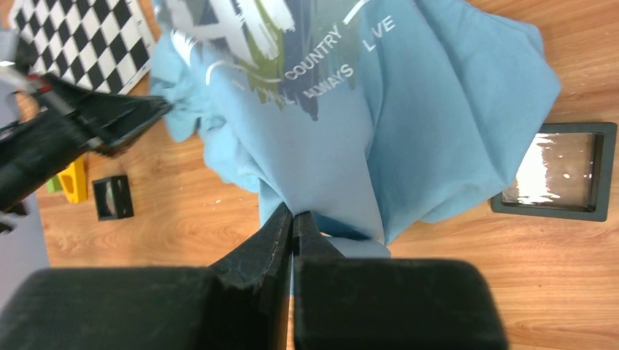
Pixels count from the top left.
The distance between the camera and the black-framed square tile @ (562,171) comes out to 9.1 inches.
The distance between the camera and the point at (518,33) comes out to 8.6 inches.
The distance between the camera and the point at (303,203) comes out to 5.6 inches.
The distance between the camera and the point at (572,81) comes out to 9.1 inches.
